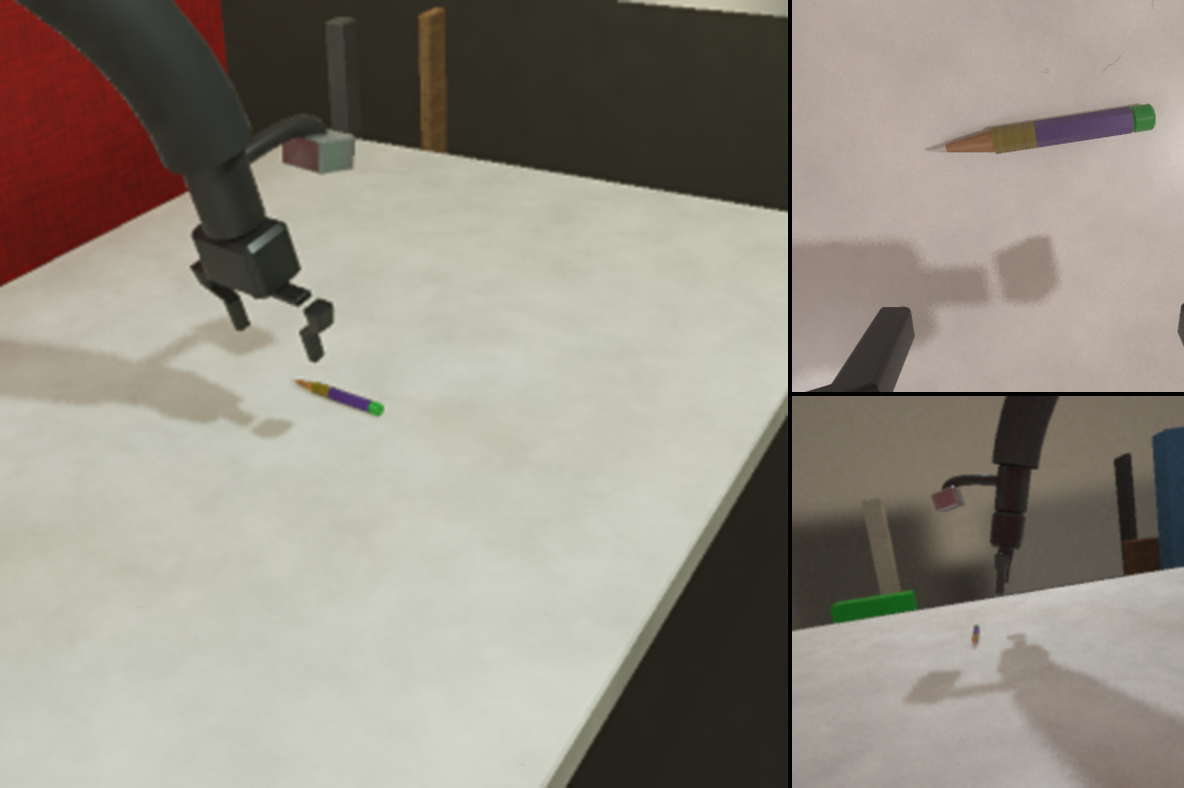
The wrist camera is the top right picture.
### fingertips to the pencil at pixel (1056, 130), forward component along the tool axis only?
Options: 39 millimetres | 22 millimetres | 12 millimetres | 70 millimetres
70 millimetres

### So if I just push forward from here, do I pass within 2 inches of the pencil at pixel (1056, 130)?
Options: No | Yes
Yes

